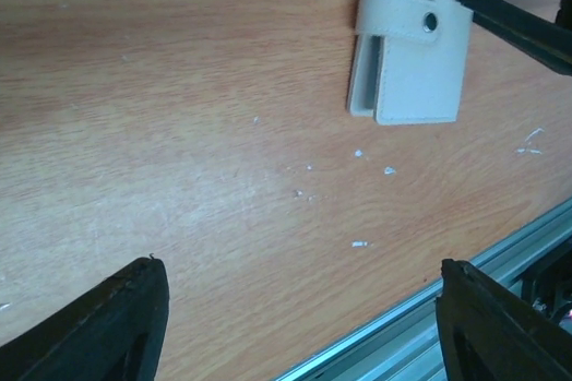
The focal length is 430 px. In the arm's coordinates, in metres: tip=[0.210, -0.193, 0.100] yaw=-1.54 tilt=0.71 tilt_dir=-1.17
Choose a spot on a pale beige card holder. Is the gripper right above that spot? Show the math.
Pale beige card holder: at (417, 15)
Where the gripper would land: (154, 177)
Error right in the image ≈ 0.127 m
Error up in the image ≈ 0.064 m
Image right, in the arm's axes = (cos(yaw), sin(yaw)) = (cos(-1.54), sin(-1.54)) = (0.031, -1.000)
Image up, in the arm's axes = (-sin(yaw), cos(yaw)) = (1.000, 0.031)
Move = error right × image right + error up × image up = 0.127 × (0.031, -1.000) + 0.064 × (1.000, 0.031) = (0.068, -0.125) m
Target = tip + move = (0.210, -0.193) + (0.068, -0.125) = (0.278, -0.318) m
Distance to move = √(0.068² + (-0.125)²) = 0.142 m
Lined up (within 0.02 m)? 0.142 ≥ 0.02, so no
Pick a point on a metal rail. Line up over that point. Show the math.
Metal rail: at (521, 245)
Where the gripper would land: (154, 177)
Error right in the image ≈ 0.324 m
Error up in the image ≈ -0.129 m
Image right, in the arm's axes = (cos(yaw), sin(yaw)) = (cos(-1.54), sin(-1.54)) = (0.031, -1.000)
Image up, in the arm's axes = (-sin(yaw), cos(yaw)) = (1.000, 0.031)
Move = error right × image right + error up × image up = 0.324 × (0.031, -1.000) + (-0.129) × (1.000, 0.031) = (-0.119, -0.328) m
Target = tip + move = (0.210, -0.193) + (-0.119, -0.328) = (0.091, -0.521) m
Distance to move = √((-0.119)² + (-0.328)²) = 0.349 m
Already lined up (within 0.02 m)? 0.349 ≥ 0.02, so no
